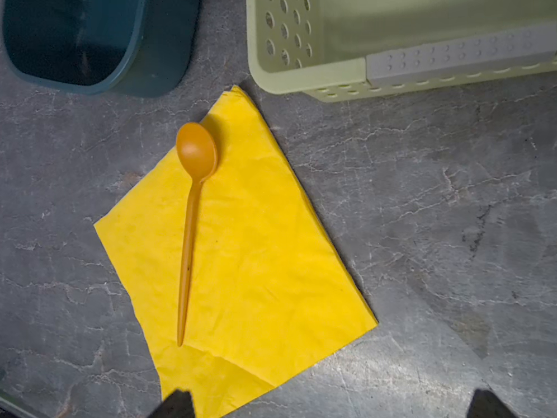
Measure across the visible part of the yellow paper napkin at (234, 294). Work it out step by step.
Actual span ~ 20.1 cm
Endpoints: (160, 161), (283, 382)
Span in the image = sqrt((283 - 160)**2 + (382 - 161)**2) = 253 px
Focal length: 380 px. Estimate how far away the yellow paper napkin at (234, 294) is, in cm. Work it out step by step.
Distance from the camera = focal length * actual span / span in the image = 380 * 20.1 / 253 = 30.2 cm
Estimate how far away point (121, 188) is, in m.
0.354
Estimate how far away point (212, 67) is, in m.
0.315
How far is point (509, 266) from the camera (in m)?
0.230
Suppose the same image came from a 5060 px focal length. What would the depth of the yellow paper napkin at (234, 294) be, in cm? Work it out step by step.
Distance from the camera = focal length * actual span / span in the image = 5060 * 20.1 / 253 = 402.0 cm
